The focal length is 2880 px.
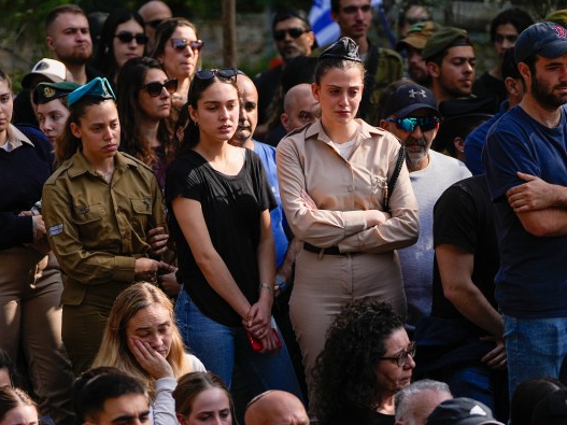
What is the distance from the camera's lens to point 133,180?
1401cm

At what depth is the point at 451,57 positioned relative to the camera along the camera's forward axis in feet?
56.4

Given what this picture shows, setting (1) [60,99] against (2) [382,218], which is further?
(1) [60,99]

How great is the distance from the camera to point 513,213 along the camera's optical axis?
40.3 feet

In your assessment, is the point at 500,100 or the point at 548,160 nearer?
the point at 548,160

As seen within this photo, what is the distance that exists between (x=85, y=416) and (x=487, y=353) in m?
2.40

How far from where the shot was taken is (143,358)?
41.5 feet

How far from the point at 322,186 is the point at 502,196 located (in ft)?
4.69

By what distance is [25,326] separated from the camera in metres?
14.4

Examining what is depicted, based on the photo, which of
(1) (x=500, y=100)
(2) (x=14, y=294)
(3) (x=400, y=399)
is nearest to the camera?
(3) (x=400, y=399)

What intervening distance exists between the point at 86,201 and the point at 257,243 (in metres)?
0.84

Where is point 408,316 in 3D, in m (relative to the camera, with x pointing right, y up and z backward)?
(0.62, -0.52, -14.22)

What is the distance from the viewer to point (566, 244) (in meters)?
12.2

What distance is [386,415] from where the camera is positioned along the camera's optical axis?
12.8 metres

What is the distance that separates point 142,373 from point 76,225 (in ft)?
3.75

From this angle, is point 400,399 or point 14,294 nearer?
point 400,399

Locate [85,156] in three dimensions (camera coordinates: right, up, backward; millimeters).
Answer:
(-958, 271, -13915)

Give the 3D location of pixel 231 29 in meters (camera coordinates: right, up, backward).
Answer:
(-0.39, 1.36, -21.44)

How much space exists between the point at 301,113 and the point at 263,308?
2.60 meters

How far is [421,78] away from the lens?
18.9 metres

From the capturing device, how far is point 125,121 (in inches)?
601

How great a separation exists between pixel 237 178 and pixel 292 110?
2.16 metres

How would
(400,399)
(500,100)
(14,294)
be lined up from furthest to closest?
(500,100)
(14,294)
(400,399)
